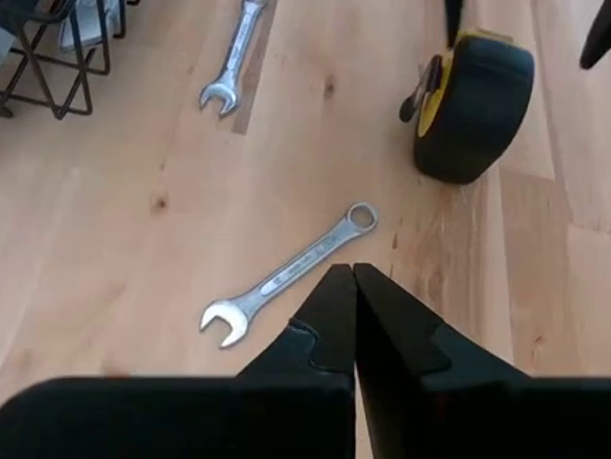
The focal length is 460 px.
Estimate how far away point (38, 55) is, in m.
0.273
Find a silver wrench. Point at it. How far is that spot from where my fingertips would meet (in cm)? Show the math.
Where the fingertips would meet: pixel (356, 289), depth ≈ 11.0 cm
Silver wrench: pixel (289, 274), depth ≈ 25.9 cm
Ahead = object depth − fingertip depth = 25.9 − 11.0 = 14.9 cm
Right of the fingertips ≈ -2.4 cm
Down from the fingertips ≈ 1.8 cm
Straight-line distance = √(ahead² + right² + down²) = √(14.9² + (-2.4)² + 1.8²) = 15.2 cm
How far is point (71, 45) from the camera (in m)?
0.253
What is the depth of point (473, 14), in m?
0.393
